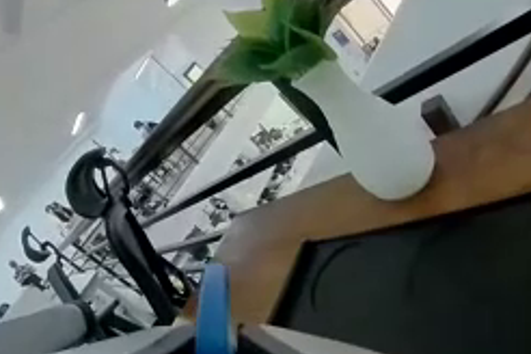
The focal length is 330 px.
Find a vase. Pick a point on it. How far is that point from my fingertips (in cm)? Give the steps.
Where the fingertips would meet: pixel (201, 321), depth ≈ 10.7 cm
Vase: pixel (383, 143), depth ≈ 35.1 cm
Forward = object depth - fingertip depth = 35.1 - 10.7 = 24.4 cm
Right of the fingertips ≈ 19.1 cm
Down from the fingertips ≈ -8.0 cm
Distance = √(forward² + right² + down²) = √(24.4² + 19.1² + (-8.0)²) = 32.0 cm
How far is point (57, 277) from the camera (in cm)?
137.5
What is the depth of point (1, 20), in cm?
355.4
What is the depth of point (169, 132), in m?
0.802
